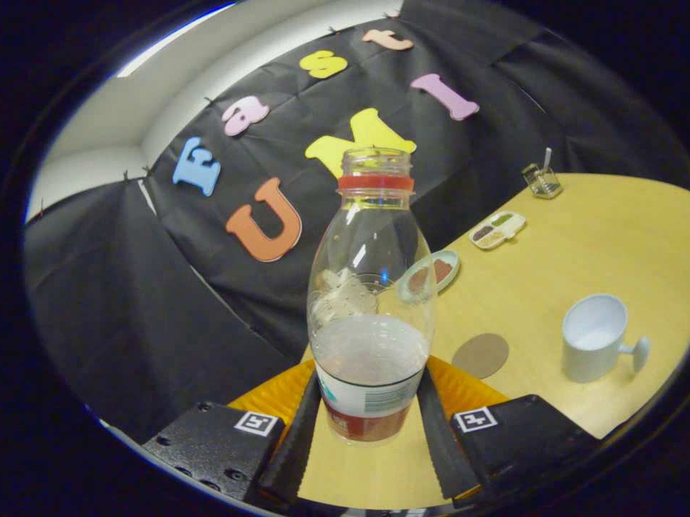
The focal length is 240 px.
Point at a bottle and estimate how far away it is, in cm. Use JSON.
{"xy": [373, 291], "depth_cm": 8.7}
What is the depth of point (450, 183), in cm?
70.8
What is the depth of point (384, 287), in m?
0.087
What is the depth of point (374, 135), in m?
0.684
